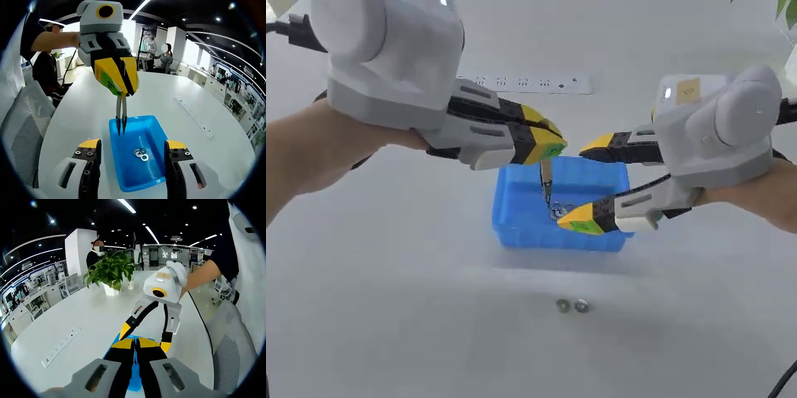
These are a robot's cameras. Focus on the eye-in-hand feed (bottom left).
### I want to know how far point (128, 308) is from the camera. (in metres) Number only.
0.51

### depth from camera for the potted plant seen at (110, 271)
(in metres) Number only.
0.53

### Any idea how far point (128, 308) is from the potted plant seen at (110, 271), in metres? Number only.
0.26

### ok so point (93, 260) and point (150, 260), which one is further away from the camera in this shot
point (150, 260)

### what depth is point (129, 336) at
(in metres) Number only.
0.26

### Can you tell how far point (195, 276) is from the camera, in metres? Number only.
0.21

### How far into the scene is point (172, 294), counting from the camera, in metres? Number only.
0.15

